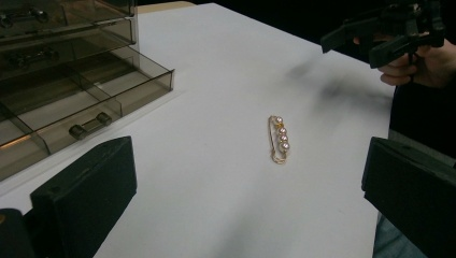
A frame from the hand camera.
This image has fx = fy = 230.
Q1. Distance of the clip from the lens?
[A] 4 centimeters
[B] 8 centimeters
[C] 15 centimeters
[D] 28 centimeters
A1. D

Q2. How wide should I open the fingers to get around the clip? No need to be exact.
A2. 2 centimeters

